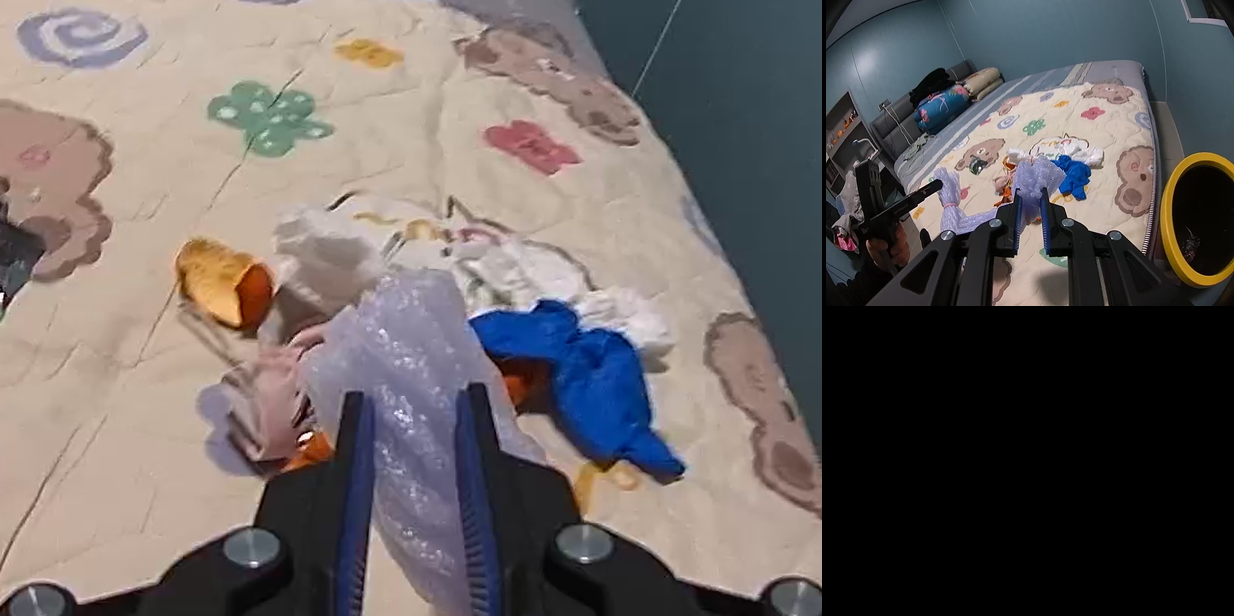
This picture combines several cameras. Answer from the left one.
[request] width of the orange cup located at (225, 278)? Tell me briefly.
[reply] Just about 4 centimeters.
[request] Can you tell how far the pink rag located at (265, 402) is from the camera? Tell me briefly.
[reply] Its depth is about 28 centimeters.
